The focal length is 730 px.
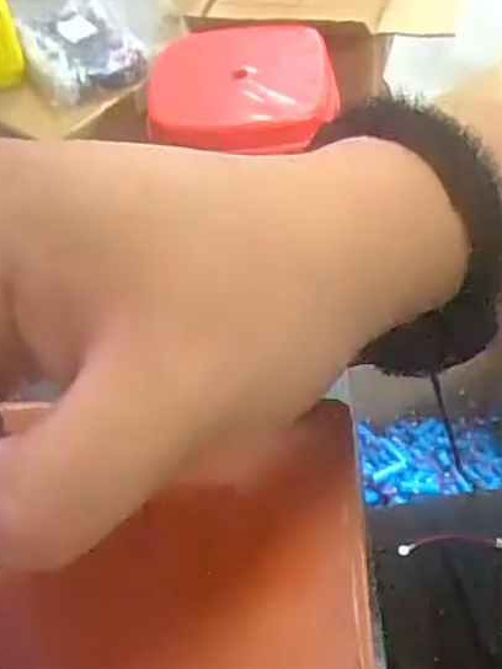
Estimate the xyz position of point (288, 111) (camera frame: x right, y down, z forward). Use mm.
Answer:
(53, -312, 1054)

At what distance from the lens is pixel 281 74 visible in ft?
3.607

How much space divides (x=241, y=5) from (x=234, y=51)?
27.4 cm

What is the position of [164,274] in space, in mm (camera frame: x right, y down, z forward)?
(-15, -10, 126)

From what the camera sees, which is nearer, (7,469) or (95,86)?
(7,469)

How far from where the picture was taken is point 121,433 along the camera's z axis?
11.5cm

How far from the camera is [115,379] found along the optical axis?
0.386 ft

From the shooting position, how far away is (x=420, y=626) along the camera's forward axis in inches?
15.60

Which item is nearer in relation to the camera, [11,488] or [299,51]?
[11,488]

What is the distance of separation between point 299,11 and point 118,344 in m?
1.382

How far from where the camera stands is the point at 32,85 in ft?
3.937

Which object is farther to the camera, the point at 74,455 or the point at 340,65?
the point at 340,65

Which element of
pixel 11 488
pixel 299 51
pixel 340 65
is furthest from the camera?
pixel 340 65

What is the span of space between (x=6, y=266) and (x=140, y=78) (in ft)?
3.836

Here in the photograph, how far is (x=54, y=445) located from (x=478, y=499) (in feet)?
1.107

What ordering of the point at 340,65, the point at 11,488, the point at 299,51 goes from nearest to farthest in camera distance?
1. the point at 11,488
2. the point at 299,51
3. the point at 340,65

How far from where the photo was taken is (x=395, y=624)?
39.8 centimetres

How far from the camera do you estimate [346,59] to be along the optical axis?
4.142ft

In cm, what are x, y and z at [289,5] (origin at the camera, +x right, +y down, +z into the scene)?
(7.0, -59.0, 136.7)

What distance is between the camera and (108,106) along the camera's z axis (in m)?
1.120

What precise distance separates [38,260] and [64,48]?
1.218 meters

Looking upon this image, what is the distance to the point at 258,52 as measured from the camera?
1124 millimetres

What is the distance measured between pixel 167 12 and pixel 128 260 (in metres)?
1.206
